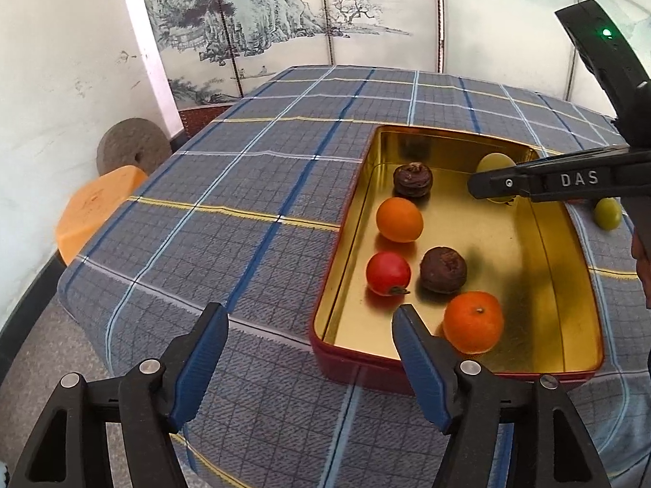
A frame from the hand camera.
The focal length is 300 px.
Query: Order the plaid tablecloth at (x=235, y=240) and the larger orange by distance to the camera: which is closest?
Result: the larger orange
Query: I'm curious how wide the red fruit is.
Result: ~0.031m
